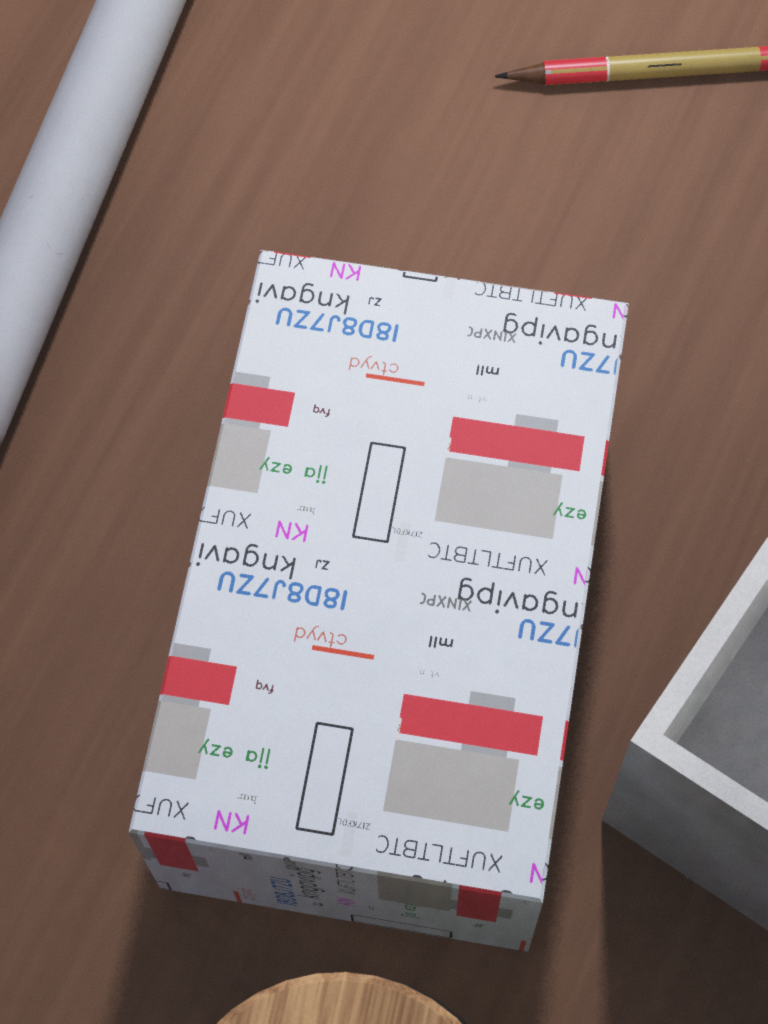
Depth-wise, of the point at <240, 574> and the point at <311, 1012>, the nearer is the point at <311, 1012>.
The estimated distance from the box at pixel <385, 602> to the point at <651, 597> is 4 in.
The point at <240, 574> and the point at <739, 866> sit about 5 in from each other.
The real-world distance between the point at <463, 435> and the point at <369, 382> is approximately 1 in.
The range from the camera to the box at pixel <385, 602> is 19 in.
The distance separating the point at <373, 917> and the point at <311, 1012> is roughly 4 in.
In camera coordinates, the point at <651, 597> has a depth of 21 in.
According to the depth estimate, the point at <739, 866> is 19 in from the camera.
